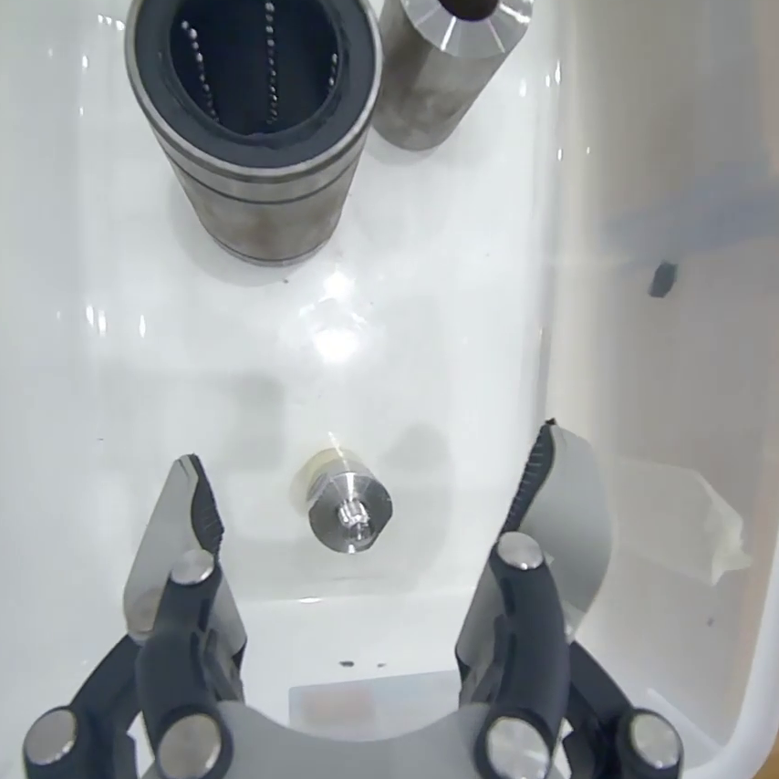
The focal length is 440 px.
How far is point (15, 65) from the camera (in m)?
0.126
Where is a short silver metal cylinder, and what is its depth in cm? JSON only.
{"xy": [443, 37], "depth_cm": 10.6}
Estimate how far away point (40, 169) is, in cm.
13.3
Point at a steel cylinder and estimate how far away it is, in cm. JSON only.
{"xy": [253, 85], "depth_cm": 11.3}
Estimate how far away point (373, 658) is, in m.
0.188
